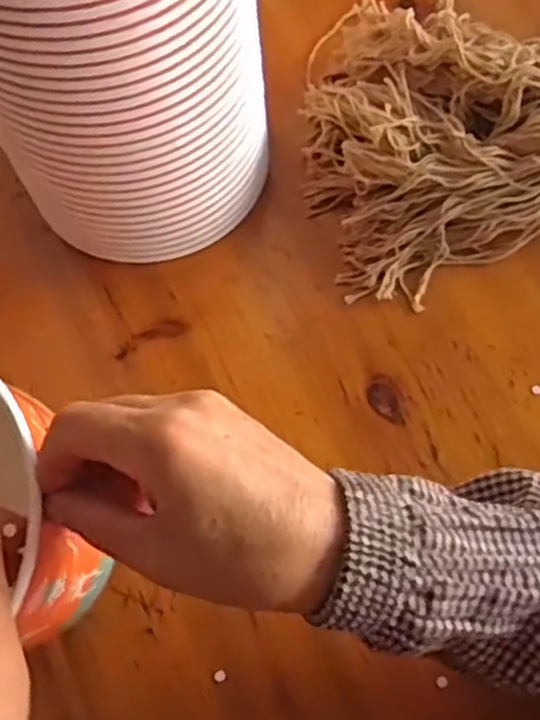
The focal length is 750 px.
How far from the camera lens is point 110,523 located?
275mm

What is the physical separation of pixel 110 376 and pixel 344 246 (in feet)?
0.563

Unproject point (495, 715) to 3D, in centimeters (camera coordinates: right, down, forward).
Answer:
(11.6, 18.2, 38.0)

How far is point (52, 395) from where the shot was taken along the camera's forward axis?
0.466 meters

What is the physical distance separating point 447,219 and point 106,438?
292 millimetres

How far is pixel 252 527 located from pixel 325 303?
250mm

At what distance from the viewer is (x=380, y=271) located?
1.577 ft

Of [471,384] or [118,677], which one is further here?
[471,384]

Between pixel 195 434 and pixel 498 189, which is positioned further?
pixel 498 189

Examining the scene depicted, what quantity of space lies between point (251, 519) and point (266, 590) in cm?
2.5

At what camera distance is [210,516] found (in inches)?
9.90

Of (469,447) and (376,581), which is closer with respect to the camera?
(376,581)

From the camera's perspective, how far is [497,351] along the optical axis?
0.463 metres

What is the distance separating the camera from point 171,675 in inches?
15.89

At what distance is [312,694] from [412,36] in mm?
395

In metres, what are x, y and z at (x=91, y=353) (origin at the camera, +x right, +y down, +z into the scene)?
(-0.111, -0.004, 0.477)

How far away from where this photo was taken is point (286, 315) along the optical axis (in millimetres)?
481

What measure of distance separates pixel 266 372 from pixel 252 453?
204 mm

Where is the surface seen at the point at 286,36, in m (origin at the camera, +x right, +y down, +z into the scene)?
(0.014, -0.253, 0.590)

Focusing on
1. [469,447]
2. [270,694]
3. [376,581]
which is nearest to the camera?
[376,581]

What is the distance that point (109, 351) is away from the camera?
47.7cm

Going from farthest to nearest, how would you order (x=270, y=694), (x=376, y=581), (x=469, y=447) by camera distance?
(x=469, y=447) → (x=270, y=694) → (x=376, y=581)

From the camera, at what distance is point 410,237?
47.7 centimetres
